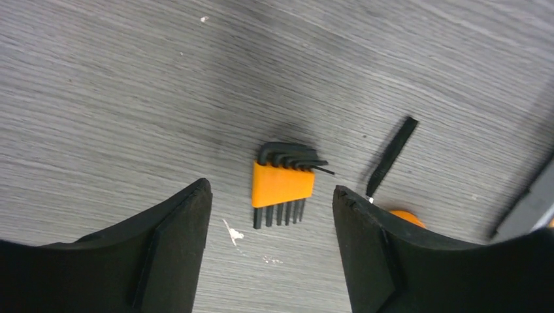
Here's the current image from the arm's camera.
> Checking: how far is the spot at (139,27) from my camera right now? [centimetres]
12.4 cm
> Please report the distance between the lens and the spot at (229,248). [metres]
0.190 m
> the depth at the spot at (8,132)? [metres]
0.138 m
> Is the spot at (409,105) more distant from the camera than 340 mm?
no
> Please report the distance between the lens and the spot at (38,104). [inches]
5.3 in
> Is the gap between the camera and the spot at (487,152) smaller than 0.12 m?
no
